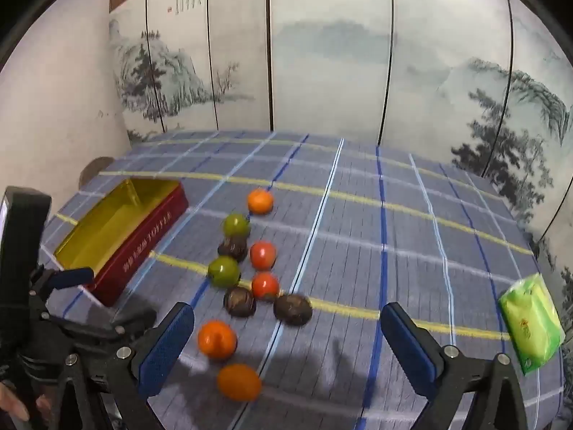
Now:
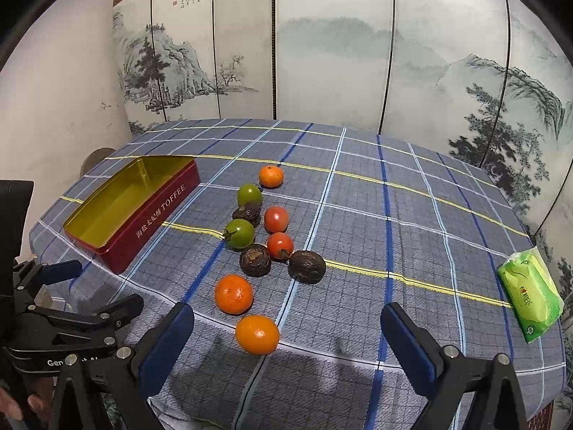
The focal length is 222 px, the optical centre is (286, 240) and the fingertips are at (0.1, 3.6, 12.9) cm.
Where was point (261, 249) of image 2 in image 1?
[244, 292]
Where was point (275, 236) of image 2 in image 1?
[260, 276]
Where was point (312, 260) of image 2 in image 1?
[297, 306]
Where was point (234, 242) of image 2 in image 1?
[218, 282]
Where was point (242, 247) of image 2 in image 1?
[226, 286]
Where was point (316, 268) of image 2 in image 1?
[300, 315]
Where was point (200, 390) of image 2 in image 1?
[185, 429]
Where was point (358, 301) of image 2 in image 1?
[345, 345]
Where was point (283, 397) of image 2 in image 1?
out of view
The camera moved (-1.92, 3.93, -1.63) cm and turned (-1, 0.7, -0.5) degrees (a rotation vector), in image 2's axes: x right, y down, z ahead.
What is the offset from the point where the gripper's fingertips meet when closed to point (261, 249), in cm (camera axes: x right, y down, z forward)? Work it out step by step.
Same point in image 1: (244, 292)
Lens distortion: small
With the camera's turn undone = (244, 292) rotated by (1, -0.7, 0.5) degrees = (241, 288)
Disparity in y = 288 - 249 = 39 px
Pixels from centre = 288 - 240 = 48 px
Depth = (focal length * move down - pixels from centre * move ahead) / disparity = (222 * 3.93 - 48 * (-1.63)) / 39 = (872.46 - (-78.24)) / 39 = 950.7 / 39 = 24.4 cm
Right of the camera = (x - centre x) * depth / focal length = (261 - 286) * 24.4 / 222 = -2.7 cm
Down from the camera = (y - centre y) * depth / focal length = (249 - 240) * 24.4 / 222 = 1.0 cm
From the fingertips = (right, down, depth) - fingertips = (-2.7, 1.0, 24.4) - (0.1, 3.6, 12.9) = (-2.8, -2.6, 11.5) cm
Between the fingers? no
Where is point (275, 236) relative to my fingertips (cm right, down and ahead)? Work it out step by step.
Same point in image 1: (260, 276)
Lens distortion: small
With the camera's turn undone = (260, 276) rotated by (1, -0.7, 0.5) degrees = (257, 272)
Disparity in y = 272 - 236 = 36 px
Pixels from centre = 272 - 240 = 32 px
Depth = (focal length * move down - pixels from centre * move ahead) / disparity = (222 * 3.93 - 32 * (-1.63)) / 36 = (872.46 - (-52.16)) / 36 = 924.62 / 36 = 25.7 cm
Right of the camera = (x - centre x) * depth / focal length = (275 - 286) * 25.7 / 222 = -1.3 cm
Down from the camera = (y - centre y) * depth / focal length = (236 - 240) * 25.7 / 222 = -0.5 cm
From the fingertips = (right, down, depth) - fingertips = (-1.3, -0.5, 25.7) - (0.1, 3.6, 12.9) = (-1.4, -4.1, 12.8) cm
Between the fingers? no
